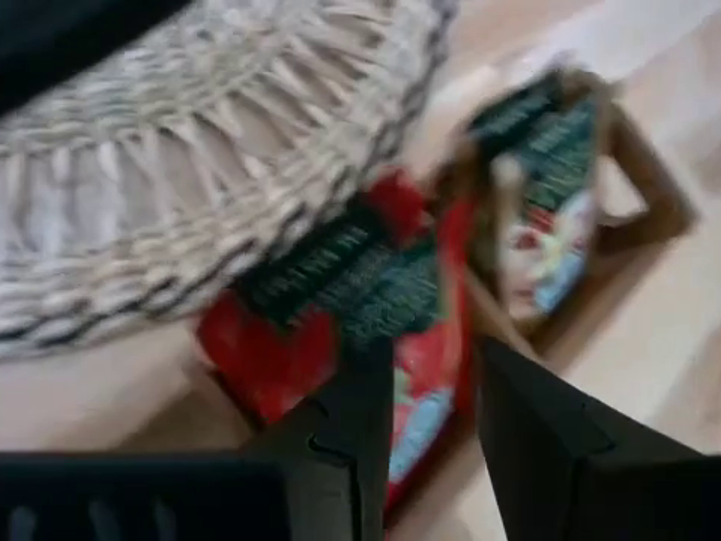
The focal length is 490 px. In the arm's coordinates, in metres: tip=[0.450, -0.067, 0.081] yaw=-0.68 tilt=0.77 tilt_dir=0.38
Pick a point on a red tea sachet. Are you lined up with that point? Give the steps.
Red tea sachet: pixel (359, 308)
Where the gripper would land if it went straight down: (401, 368)
Gap right in the picture ≈ -0.014 m
Gap up in the picture ≈ 0.013 m
Picture right, in the arm's axes = (cos(yaw), sin(yaw)) = (cos(-0.68), sin(-0.68)) = (0.778, -0.629)
Picture up, in the arm's axes = (-sin(yaw), cos(yaw)) = (0.629, 0.778)
Move = gap right · picture right + gap up · picture up = -0.014 · (0.778, -0.629) + 0.013 · (0.629, 0.778) = (-0.003, 0.019) m
Goal = tip + move = (0.450, -0.067) + (-0.003, 0.019) = (0.447, -0.048) m
Length of the move = √((-0.003)² + 0.019²) = 0.019 m
Lined up (within 0.02 m)? 0.019 < 0.02, so yes
